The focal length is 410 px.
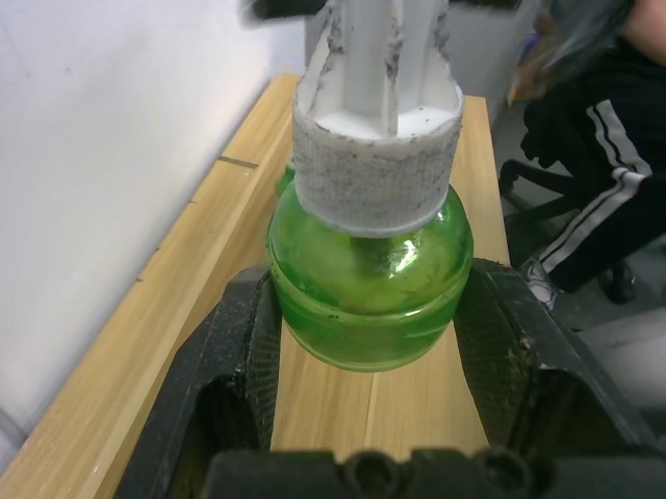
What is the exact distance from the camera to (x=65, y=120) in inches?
8.97

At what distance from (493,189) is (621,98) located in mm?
617

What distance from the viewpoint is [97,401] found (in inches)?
9.36

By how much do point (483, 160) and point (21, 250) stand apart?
39.4 centimetres

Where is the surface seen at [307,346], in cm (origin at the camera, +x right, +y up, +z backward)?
(-0.6, -2.2, -9.0)

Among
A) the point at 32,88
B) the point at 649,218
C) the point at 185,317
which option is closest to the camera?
the point at 32,88

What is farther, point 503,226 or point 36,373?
point 503,226

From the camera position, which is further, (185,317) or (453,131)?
(185,317)

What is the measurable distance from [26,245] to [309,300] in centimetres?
21.1

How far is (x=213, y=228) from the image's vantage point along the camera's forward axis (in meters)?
0.346

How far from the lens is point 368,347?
0.082 meters

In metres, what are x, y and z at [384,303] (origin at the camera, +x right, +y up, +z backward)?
(0.009, -0.010, -0.075)

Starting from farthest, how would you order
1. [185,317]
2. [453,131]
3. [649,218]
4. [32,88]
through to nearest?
[649,218] → [185,317] → [32,88] → [453,131]

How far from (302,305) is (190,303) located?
0.232m

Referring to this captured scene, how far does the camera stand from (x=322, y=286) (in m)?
0.077

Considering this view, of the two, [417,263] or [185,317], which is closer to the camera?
[417,263]

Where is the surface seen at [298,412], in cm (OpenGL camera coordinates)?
(-2.0, -9.5, -23.5)

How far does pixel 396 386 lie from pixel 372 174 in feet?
0.693

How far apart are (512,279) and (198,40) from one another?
14.34 inches

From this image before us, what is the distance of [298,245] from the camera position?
3.08 inches

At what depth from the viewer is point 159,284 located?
0.302 meters

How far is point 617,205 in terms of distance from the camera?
84.3 cm

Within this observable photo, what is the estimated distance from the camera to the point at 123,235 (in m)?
0.299
